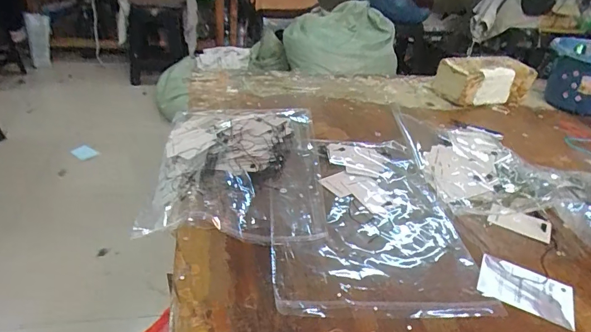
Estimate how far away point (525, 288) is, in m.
0.478
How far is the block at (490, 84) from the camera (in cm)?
93.8
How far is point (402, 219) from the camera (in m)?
0.560
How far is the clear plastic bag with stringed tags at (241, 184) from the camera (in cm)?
63.0
